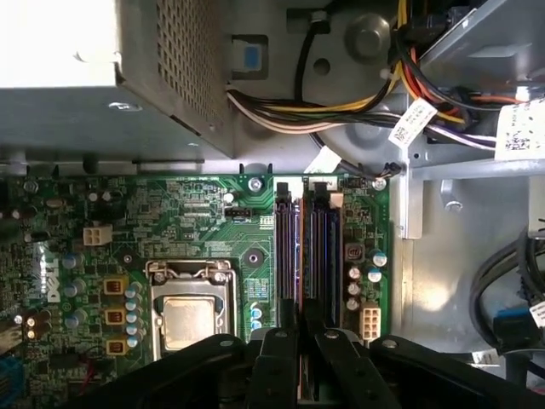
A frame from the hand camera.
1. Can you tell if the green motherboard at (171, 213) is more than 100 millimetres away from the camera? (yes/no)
yes
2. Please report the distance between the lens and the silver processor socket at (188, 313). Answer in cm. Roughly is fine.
20 centimetres
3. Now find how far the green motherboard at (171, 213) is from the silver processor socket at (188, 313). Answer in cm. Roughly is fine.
6 centimetres
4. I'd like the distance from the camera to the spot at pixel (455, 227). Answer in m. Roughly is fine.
0.22 metres
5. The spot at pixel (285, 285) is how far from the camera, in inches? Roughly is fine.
8 inches
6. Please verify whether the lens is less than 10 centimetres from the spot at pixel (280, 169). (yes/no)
no
